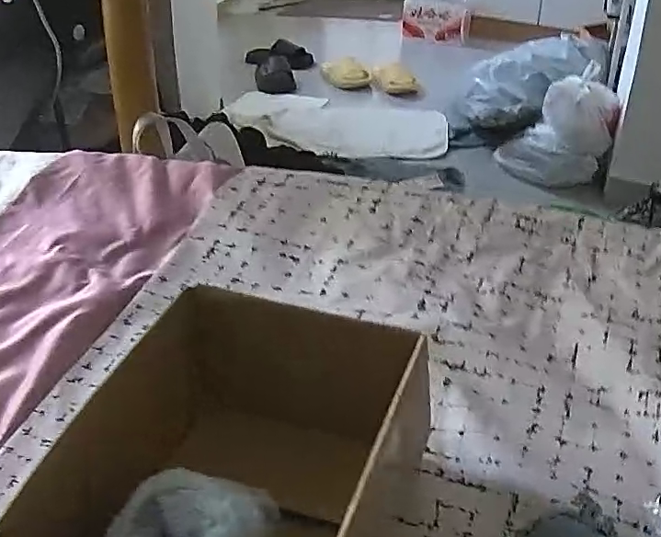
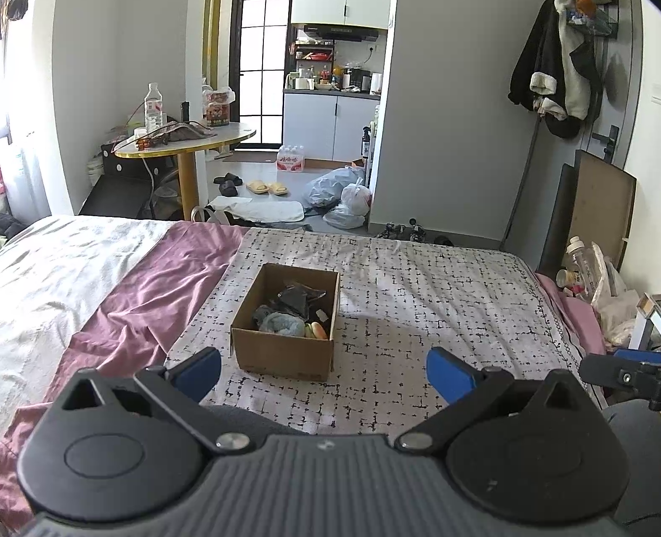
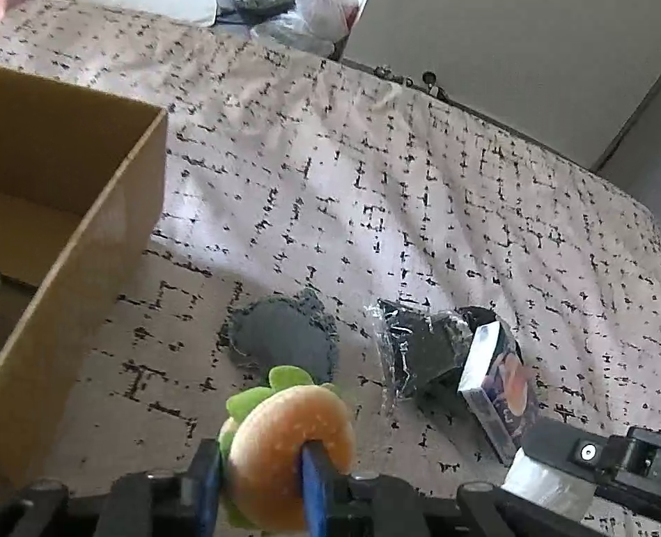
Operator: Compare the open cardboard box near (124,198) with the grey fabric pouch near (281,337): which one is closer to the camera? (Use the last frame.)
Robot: Of the open cardboard box near (124,198) and the grey fabric pouch near (281,337), nearest the camera position is the open cardboard box.
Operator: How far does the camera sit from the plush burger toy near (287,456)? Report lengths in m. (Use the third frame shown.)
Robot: Along the camera's viewing axis, the plush burger toy near (287,456) is 0.13 m out.
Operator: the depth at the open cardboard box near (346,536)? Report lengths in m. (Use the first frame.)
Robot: The distance from the camera to the open cardboard box near (346,536) is 0.26 m.
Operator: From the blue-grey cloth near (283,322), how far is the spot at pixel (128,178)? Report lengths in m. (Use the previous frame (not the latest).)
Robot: The vector from the blue-grey cloth near (283,322) to the spot at pixel (128,178) has a length of 1.29 m.
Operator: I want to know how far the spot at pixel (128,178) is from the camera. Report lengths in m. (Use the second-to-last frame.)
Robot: The spot at pixel (128,178) has a depth from the camera of 1.24 m.
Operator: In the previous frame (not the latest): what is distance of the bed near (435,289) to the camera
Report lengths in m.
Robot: Measured from the camera, the bed near (435,289) is 0.72 m away.
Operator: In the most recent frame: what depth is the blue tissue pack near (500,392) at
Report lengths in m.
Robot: The picture puts the blue tissue pack near (500,392) at a depth of 0.26 m.
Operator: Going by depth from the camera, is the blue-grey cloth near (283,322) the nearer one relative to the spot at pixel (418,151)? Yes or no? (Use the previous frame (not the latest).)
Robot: Yes.
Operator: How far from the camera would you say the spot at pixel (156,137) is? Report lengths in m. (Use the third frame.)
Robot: The spot at pixel (156,137) is at a depth of 0.24 m.
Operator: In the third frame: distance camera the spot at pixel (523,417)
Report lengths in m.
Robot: The camera sees the spot at pixel (523,417) at a depth of 0.28 m.
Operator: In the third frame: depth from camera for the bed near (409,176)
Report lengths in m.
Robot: The bed near (409,176) lies at roughly 0.45 m from the camera.
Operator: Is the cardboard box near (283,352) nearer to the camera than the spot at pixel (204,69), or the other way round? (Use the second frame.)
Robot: Comparing the spot at pixel (204,69) with the cardboard box near (283,352), the nearer to the camera is the cardboard box near (283,352).
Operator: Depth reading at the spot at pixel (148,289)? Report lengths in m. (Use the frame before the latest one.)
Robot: The camera is separated from the spot at pixel (148,289) by 0.65 m.
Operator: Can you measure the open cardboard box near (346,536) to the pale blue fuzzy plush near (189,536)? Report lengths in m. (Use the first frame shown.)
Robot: The open cardboard box near (346,536) and the pale blue fuzzy plush near (189,536) are 0.08 m apart.
